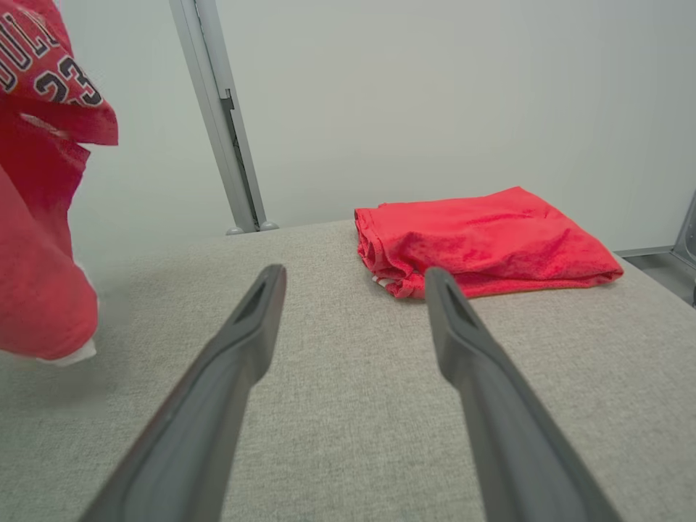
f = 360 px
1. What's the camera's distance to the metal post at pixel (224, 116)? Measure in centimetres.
Close to 63.3 cm.
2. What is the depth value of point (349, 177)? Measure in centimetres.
Depth: 69.8 cm.
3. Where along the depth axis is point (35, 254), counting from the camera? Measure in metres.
0.182 m or so.
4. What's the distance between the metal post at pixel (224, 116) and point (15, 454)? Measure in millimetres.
They're about 569 mm apart.
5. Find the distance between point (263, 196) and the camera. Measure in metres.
Roughly 0.710 m from the viewpoint.
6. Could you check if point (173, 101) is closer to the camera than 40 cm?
No
